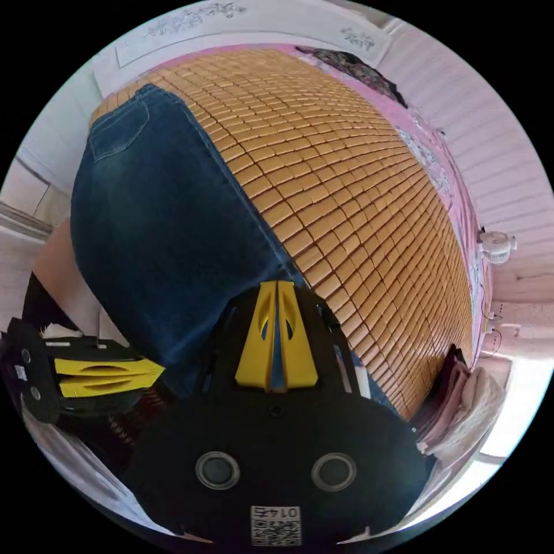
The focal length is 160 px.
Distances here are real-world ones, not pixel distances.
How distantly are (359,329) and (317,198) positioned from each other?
22.2 centimetres

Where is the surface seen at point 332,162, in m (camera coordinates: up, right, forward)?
(0.221, 0.099, 0.243)

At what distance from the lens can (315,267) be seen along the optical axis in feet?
0.74

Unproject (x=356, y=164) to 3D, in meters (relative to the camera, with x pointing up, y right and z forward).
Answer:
(0.237, 0.157, 0.255)

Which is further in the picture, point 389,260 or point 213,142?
point 389,260

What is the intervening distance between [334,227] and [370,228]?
8.0 centimetres

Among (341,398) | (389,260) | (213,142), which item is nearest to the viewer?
(341,398)

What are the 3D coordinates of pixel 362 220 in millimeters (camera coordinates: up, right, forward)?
(107, 148, 251)

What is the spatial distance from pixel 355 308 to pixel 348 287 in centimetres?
3.7

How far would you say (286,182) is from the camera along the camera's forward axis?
0.22 metres

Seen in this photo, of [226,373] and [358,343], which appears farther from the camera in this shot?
[358,343]

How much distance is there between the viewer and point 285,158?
220 mm

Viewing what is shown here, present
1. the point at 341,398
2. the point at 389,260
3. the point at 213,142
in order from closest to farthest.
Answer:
1. the point at 341,398
2. the point at 213,142
3. the point at 389,260

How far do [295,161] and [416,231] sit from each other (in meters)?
0.32

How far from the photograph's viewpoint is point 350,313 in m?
0.23

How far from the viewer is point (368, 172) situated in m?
0.26

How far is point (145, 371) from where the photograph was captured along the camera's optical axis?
143mm

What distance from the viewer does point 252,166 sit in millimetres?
207

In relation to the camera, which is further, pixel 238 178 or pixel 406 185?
pixel 406 185

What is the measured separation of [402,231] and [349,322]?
9.29 inches

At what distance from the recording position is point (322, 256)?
0.23m

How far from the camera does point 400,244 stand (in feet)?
0.90

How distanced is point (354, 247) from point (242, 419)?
266 millimetres
